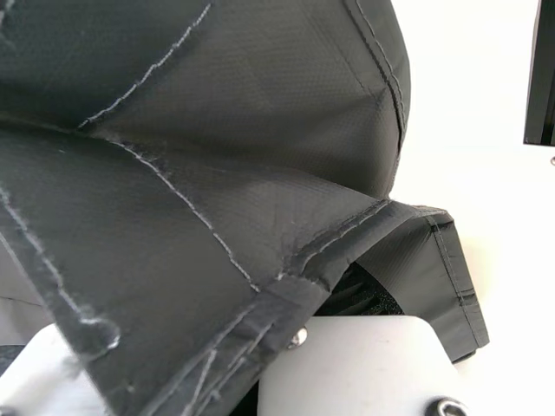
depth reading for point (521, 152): 0.38 m
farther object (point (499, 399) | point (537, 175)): point (537, 175)
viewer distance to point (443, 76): 0.36 m
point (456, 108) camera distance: 0.39 m
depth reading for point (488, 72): 0.33 m
